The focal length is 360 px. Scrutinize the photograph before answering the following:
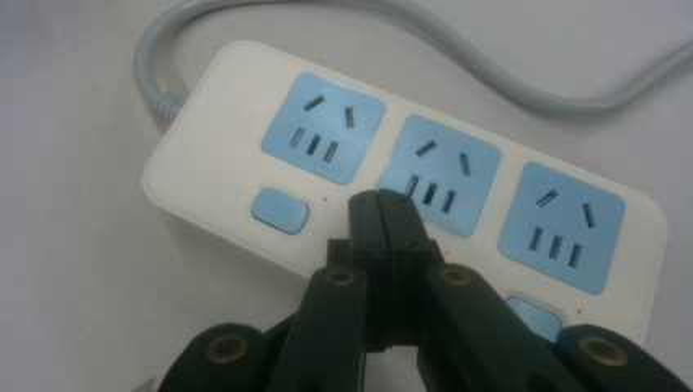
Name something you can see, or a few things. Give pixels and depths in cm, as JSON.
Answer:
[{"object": "power strip", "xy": [245, 115], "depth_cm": 12.5}]

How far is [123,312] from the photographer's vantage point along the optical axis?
0.444 feet

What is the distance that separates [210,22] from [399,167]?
0.12 m

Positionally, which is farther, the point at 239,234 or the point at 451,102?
the point at 451,102

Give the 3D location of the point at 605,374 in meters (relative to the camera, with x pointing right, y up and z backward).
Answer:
(0.037, -0.025, -0.050)

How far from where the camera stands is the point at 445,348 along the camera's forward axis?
0.206 feet

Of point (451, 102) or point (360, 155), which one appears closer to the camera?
point (360, 155)

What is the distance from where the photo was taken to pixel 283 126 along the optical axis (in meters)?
0.12

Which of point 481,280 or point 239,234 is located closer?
point 481,280

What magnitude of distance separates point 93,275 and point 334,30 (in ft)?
0.48

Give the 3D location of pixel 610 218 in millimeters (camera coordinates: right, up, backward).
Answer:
(85, -7, -113)

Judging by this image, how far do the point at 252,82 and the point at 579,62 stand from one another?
0.480ft

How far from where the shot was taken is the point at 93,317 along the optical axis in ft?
0.44

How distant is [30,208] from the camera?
0.15 meters

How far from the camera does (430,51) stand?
16.4cm

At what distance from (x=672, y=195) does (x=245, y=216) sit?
0.556 feet

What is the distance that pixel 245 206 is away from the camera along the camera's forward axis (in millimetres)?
116

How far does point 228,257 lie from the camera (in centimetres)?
14.0
